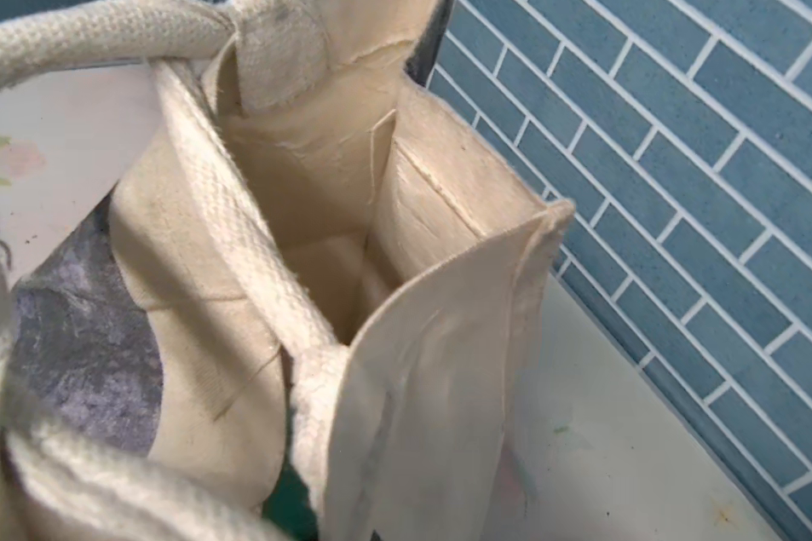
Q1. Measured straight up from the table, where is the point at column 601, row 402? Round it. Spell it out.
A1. Zero centimetres.

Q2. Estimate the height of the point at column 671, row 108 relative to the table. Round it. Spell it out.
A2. Nineteen centimetres.

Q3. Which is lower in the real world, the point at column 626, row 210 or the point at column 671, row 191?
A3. The point at column 626, row 210.

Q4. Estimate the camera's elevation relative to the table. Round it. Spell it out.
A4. Thirty-eight centimetres.

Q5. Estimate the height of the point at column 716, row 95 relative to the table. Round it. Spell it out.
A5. Twenty-two centimetres.

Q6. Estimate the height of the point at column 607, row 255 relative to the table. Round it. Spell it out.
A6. Four centimetres.

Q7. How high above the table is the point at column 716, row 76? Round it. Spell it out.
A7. Twenty-three centimetres.

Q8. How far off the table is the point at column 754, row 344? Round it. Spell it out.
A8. Nine centimetres.

